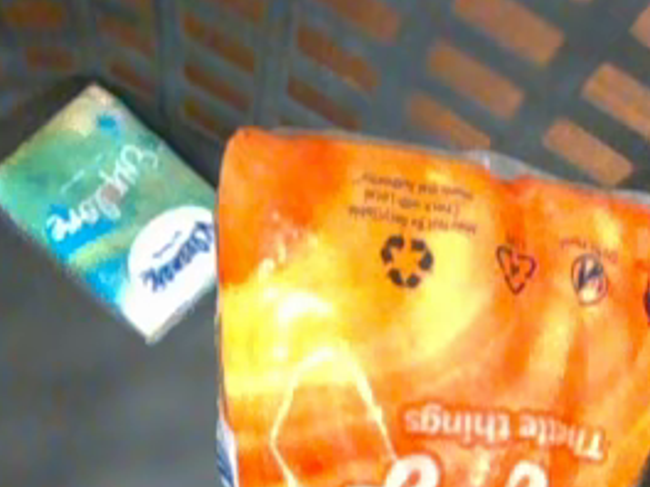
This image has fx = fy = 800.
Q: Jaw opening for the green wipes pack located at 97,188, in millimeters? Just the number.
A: 49
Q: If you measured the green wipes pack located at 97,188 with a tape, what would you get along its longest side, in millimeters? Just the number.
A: 73
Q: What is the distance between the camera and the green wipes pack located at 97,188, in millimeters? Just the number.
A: 255
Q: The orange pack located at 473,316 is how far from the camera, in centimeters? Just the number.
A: 7.0
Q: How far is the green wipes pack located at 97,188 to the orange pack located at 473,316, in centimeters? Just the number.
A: 21.8
